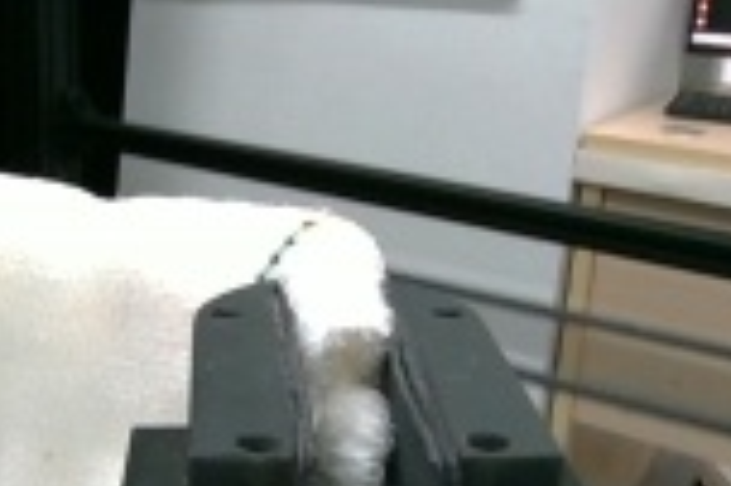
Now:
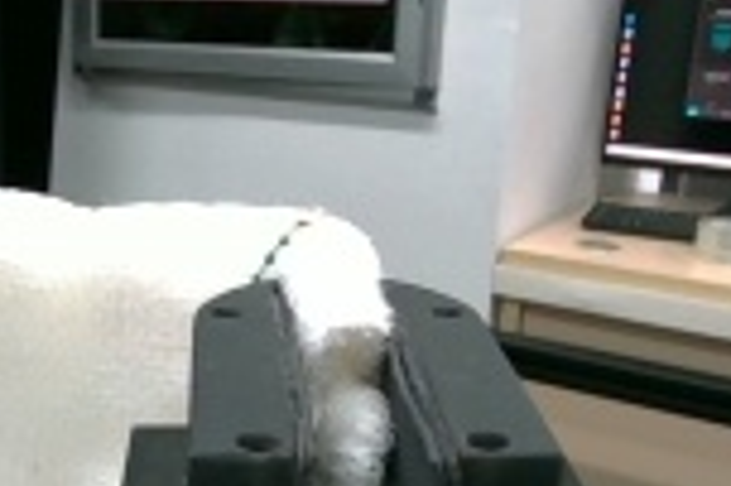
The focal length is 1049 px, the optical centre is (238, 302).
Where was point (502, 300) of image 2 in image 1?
[582, 185]
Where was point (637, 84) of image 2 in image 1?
out of view
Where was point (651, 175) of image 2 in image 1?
out of view
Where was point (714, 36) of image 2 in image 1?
out of view
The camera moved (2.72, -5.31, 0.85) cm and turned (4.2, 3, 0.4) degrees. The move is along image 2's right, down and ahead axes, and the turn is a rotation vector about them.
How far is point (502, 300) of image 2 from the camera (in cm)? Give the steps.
In image 1: (582, 185)
Lens distortion: small
With the camera's turn undone = (582, 185) rotated by (-4.2, -3, -0.4) degrees = (520, 261)
Shift in y = 261 - 300 = -39 px
Pixels from centre = 261 - 302 = -41 px
Depth = (focal length × move down - pixels from centre × move ahead) / shift = (1049 × (-5.31) - (-41) × 0.85) / (-39) = (-5570.19 - (-34.85)) / (-39) = -5535.34 / (-39) = 141.9 cm
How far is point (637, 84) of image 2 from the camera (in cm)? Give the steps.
In image 1: out of view, so can't triangulate
Estimated depth ≈ 165.3 cm
